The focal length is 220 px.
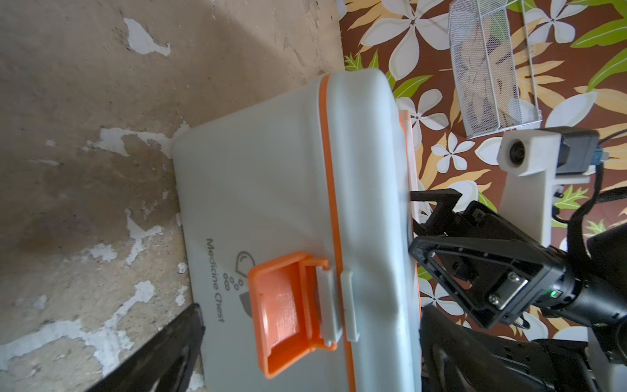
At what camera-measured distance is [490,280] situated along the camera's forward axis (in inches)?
6.38

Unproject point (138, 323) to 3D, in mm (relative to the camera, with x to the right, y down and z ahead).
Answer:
(-110, 77, 139)

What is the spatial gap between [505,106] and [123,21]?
0.709 m

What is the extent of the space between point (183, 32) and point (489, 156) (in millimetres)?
672

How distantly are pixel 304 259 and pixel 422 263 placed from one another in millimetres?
109

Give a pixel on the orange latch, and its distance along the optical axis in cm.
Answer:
[285, 304], 10.5 cm

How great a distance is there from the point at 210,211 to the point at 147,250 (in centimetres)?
4.8

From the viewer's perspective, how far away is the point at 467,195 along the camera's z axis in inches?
23.29

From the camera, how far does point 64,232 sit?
0.114m

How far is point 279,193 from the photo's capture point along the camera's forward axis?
119 mm

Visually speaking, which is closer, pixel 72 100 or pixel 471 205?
pixel 72 100

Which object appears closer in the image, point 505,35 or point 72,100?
point 72,100

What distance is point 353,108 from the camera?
9.7 centimetres

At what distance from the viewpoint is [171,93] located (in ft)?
0.558

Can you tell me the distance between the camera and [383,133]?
0.320 feet

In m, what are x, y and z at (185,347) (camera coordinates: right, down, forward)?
(-0.048, 0.054, 0.083)

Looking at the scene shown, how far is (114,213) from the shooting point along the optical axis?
0.435 feet

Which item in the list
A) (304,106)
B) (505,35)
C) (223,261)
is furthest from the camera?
(505,35)
